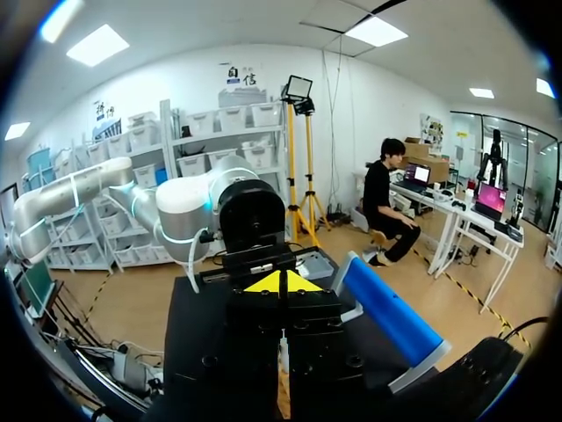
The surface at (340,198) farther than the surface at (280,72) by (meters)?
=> 0.87
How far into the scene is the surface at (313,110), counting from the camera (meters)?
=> 1.74
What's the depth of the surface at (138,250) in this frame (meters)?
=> 1.60
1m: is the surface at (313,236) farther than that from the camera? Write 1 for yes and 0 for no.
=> 1
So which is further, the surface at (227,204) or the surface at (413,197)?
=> surface at (413,197)
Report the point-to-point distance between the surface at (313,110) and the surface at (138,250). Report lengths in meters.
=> 2.50
